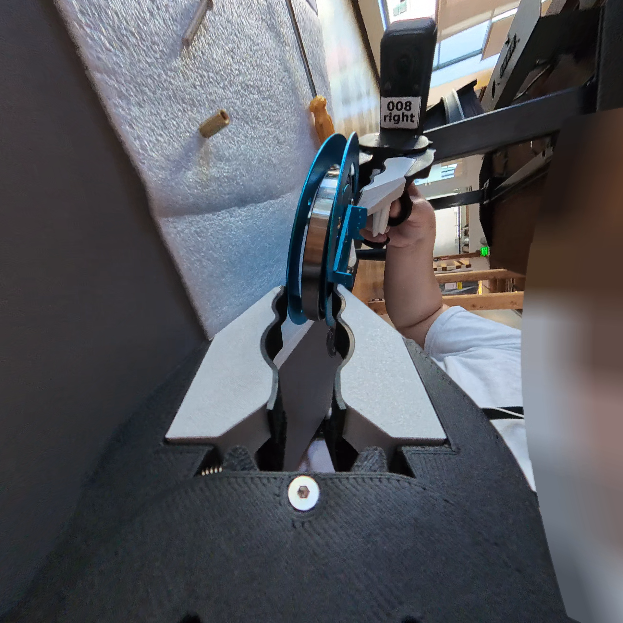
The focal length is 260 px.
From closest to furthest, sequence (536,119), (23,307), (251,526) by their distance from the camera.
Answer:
1. (251,526)
2. (23,307)
3. (536,119)

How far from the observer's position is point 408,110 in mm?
264

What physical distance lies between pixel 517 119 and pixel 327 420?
0.69m

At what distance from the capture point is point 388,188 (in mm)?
212

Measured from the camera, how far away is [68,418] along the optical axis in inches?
3.22

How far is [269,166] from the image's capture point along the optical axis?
0.621 ft

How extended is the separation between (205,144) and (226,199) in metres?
0.03

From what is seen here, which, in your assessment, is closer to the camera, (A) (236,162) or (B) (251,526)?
(B) (251,526)

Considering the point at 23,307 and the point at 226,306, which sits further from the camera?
the point at 226,306

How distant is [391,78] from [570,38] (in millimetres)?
721

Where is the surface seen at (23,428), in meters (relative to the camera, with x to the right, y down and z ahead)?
(-0.080, 0.032, 0.073)

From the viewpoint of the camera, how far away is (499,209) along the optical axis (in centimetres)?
129.2

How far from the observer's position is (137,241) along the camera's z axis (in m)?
0.10

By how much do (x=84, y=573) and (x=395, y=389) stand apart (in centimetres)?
7.1

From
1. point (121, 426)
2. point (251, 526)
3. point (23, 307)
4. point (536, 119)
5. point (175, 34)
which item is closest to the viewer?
point (251, 526)

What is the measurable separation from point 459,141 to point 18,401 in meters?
0.76

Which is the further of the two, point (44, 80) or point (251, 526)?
point (44, 80)

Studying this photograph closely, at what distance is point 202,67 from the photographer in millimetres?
134

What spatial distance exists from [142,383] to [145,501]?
61 mm

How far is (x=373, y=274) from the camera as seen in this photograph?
13.562 ft

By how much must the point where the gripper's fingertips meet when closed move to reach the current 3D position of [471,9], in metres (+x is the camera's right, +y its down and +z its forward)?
(2.464, -4.620, 3.859)

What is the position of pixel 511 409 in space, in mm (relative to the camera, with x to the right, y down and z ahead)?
(205, 101, 269)

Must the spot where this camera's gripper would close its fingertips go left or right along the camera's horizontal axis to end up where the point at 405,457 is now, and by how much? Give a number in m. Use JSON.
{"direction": "right", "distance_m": 0.022}

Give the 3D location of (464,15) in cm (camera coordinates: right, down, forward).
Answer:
(240.0, -465.0, 410.0)

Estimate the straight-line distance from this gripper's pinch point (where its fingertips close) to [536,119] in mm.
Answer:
684

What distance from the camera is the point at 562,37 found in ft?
1.91

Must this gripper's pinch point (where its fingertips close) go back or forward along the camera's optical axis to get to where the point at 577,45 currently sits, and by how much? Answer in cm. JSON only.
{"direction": "forward", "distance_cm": 44.5}
